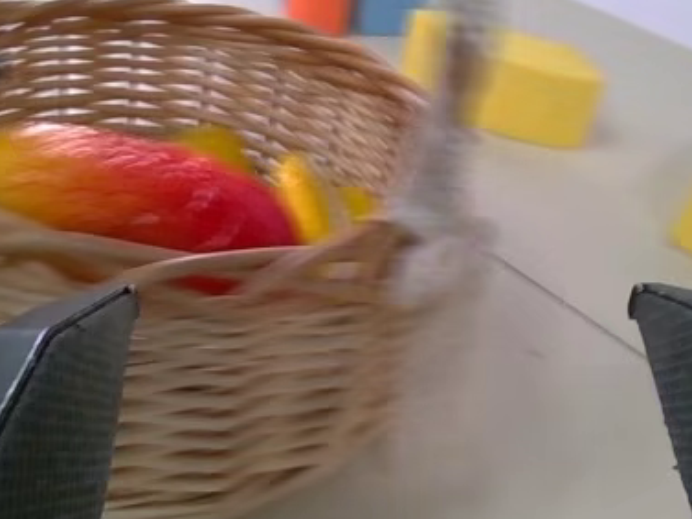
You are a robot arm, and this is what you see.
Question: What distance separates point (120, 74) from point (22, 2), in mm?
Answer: 49

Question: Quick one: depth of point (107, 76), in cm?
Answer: 29.9

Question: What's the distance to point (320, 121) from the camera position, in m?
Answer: 0.321

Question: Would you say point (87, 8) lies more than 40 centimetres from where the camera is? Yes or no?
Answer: No

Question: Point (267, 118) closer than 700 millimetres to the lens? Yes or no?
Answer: Yes

